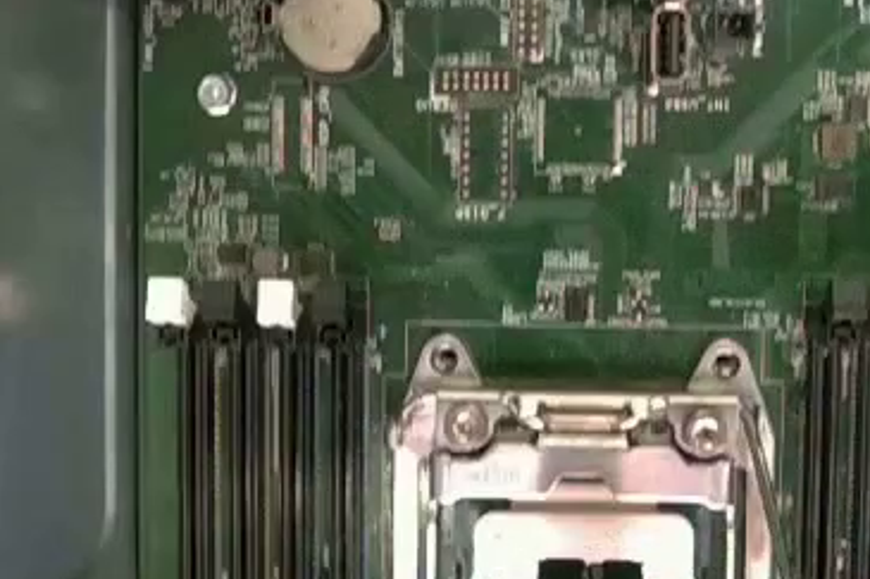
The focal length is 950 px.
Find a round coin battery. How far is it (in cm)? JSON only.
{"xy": [327, 15], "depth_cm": 18.2}
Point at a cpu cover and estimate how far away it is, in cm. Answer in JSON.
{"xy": [582, 420], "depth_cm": 18.4}
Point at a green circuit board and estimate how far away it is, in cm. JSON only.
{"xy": [737, 189], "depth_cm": 18.7}
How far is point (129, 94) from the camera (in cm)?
18.8
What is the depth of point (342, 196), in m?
0.189
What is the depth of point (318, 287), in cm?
17.5
